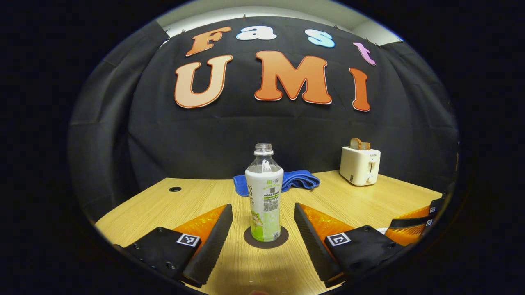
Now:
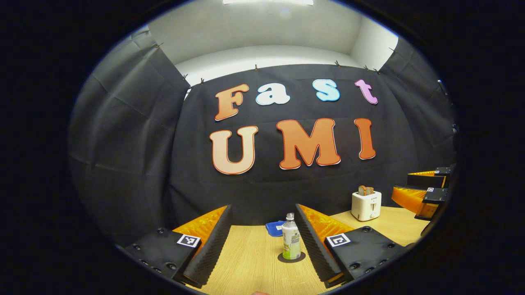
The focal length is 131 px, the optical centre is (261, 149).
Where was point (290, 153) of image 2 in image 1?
[269, 82]
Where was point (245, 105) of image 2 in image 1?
[223, 40]
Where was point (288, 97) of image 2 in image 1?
[274, 36]
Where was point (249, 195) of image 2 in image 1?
[213, 135]
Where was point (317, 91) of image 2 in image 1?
[309, 37]
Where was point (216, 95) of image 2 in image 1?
[194, 37]
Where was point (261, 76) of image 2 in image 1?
[247, 21]
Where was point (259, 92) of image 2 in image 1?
[241, 31]
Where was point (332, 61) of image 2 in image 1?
[331, 24]
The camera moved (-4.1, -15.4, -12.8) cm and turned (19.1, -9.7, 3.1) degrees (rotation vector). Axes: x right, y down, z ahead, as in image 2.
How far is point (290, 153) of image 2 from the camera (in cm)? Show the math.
Same point in image 1: (269, 82)
Lens distortion: too large to triangulate
Depth by eye ≈ 63.1 cm
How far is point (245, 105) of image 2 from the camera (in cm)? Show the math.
Same point in image 1: (223, 40)
Lens distortion: too large to triangulate
Depth by eye ≈ 79.8 cm
